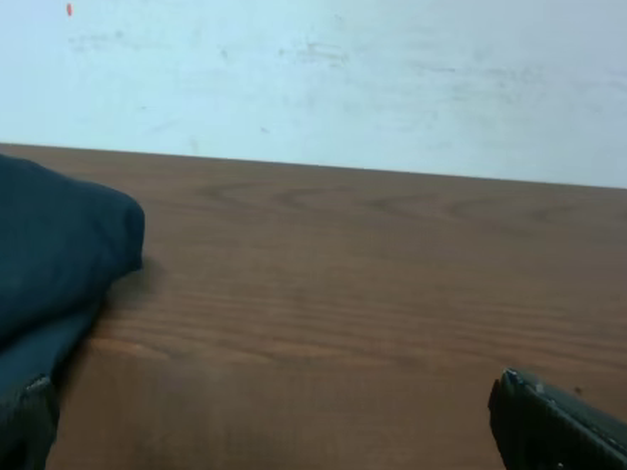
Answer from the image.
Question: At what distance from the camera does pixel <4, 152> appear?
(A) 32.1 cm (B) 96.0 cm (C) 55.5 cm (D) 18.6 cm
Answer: (C) 55.5 cm

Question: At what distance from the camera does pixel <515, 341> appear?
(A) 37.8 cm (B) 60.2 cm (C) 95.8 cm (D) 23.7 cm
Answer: (A) 37.8 cm

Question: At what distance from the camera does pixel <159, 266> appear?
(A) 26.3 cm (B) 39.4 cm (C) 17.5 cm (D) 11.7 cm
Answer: (B) 39.4 cm

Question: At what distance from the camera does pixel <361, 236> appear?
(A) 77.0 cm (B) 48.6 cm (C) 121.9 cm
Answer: (B) 48.6 cm

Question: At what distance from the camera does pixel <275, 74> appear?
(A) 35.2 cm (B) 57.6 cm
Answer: (B) 57.6 cm

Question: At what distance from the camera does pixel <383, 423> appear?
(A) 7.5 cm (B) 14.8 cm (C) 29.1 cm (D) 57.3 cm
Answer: (C) 29.1 cm

